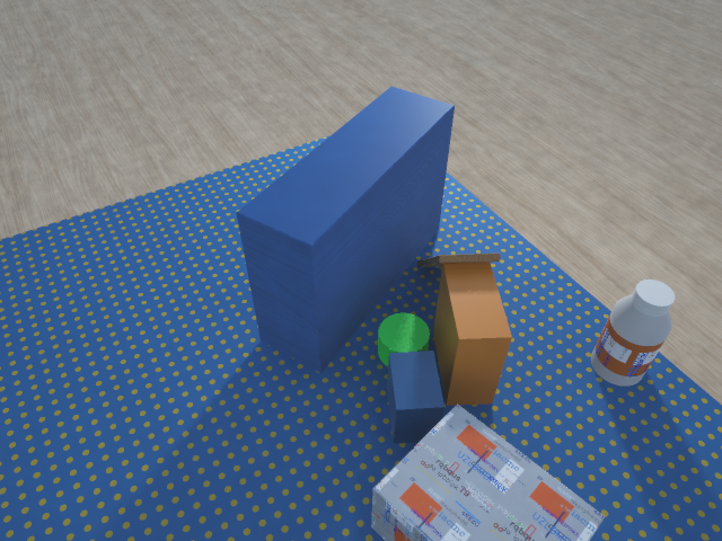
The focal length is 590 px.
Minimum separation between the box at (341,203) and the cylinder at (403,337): 27 mm
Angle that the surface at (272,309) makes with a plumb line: 0°
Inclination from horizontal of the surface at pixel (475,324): 0°
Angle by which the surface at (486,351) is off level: 90°
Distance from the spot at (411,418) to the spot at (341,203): 179 mm
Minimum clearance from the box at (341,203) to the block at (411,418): 59 mm
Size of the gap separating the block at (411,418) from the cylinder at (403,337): 17 mm
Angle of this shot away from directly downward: 45°
